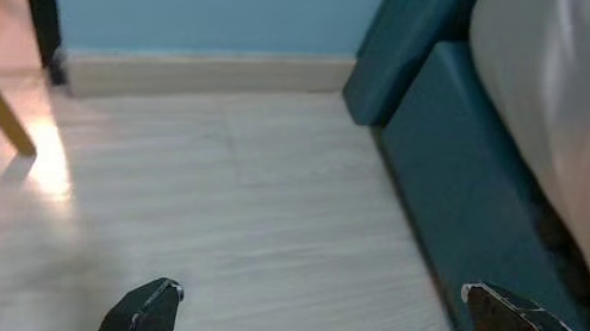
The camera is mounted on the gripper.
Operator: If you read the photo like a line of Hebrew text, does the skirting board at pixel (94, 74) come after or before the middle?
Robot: after
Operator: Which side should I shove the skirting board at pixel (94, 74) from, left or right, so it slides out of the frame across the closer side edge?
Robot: right
